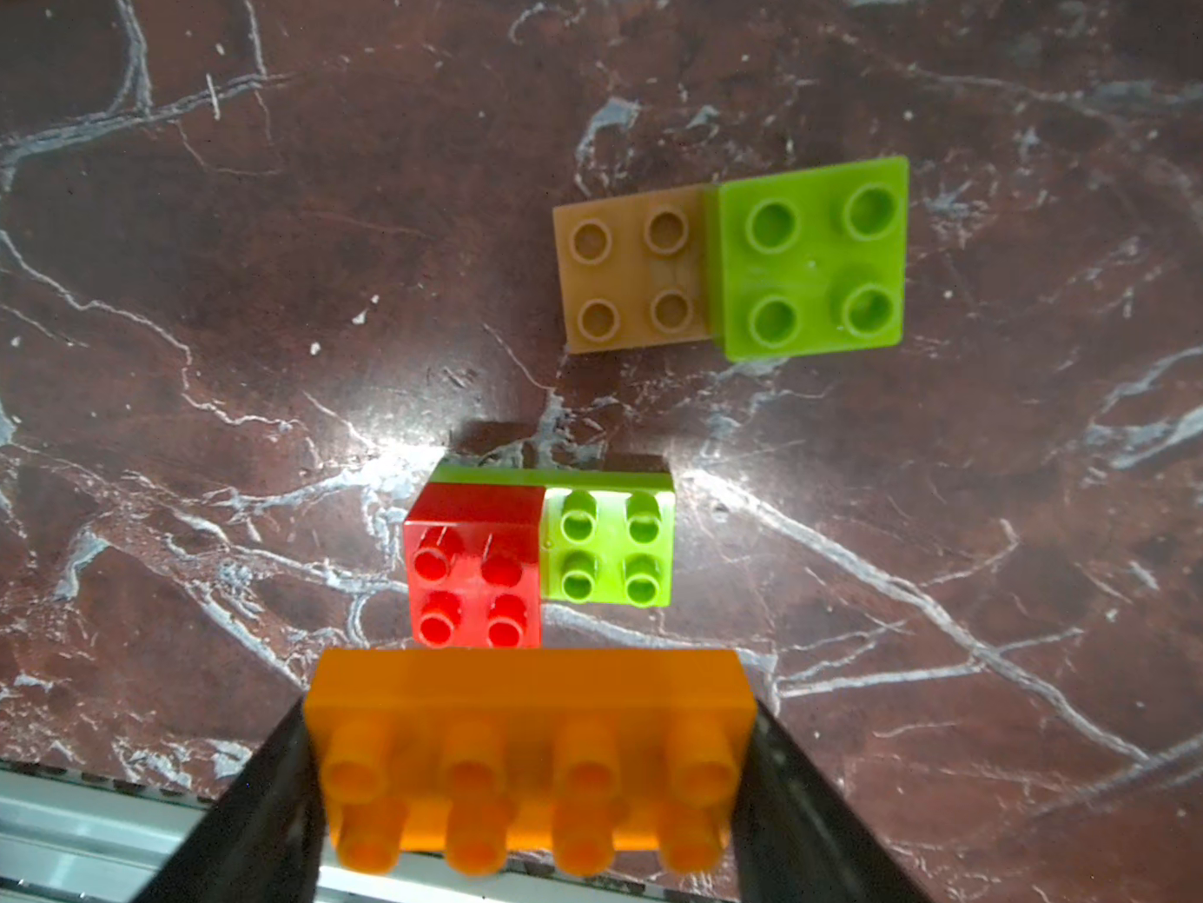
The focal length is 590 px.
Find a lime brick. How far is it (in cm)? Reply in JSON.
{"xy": [610, 546], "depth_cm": 15.0}
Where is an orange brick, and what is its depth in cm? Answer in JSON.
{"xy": [530, 692], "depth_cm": 8.4}
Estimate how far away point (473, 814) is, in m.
0.083
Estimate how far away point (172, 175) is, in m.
0.149
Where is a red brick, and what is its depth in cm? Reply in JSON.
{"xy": [471, 566], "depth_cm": 13.8}
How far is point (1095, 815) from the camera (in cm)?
16.6
